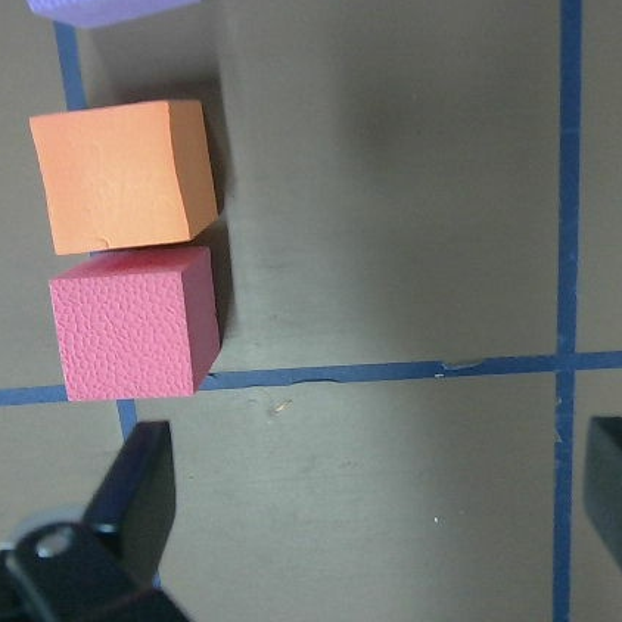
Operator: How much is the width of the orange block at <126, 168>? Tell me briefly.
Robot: I'd say 7.6 cm.
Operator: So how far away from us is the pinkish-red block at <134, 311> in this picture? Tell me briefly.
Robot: The pinkish-red block at <134, 311> sits about 31.3 cm away.
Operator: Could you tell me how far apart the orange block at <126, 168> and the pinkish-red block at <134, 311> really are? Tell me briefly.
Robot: 6.5 cm
